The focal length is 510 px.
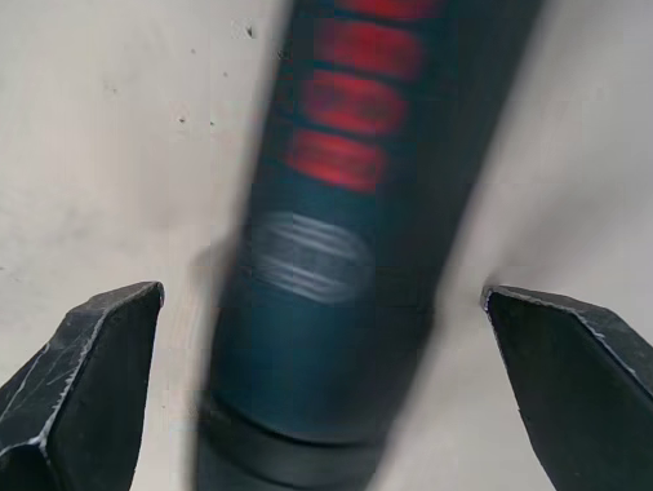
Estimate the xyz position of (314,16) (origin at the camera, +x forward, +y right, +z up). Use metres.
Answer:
(0.067, -0.002, 0.031)

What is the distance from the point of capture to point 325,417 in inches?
3.34

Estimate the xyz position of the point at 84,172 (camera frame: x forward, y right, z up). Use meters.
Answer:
(0.098, -0.049, 0.015)

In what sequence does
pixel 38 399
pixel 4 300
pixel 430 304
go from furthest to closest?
1. pixel 4 300
2. pixel 430 304
3. pixel 38 399

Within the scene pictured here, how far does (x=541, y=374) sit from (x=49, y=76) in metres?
0.103

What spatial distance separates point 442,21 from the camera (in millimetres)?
65

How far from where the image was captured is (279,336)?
0.080 m

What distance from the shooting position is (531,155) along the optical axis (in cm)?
8.7

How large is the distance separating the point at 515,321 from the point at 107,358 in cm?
6.9

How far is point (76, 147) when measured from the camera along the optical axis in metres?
0.096

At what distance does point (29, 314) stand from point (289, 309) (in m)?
0.072

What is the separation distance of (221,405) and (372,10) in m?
0.068

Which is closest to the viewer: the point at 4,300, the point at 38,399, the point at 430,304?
the point at 38,399

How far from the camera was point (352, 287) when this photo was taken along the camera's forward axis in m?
0.076

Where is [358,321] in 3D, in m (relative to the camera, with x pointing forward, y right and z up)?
(0.079, 0.005, -0.012)

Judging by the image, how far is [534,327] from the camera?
0.087 metres

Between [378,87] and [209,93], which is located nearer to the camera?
[378,87]

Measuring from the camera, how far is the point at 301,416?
0.277 ft

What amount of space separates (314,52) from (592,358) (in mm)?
58

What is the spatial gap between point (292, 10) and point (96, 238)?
64 mm

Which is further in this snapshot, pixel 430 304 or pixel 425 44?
pixel 430 304

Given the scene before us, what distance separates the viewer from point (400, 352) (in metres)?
0.087

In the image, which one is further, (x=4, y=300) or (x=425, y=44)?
(x=4, y=300)
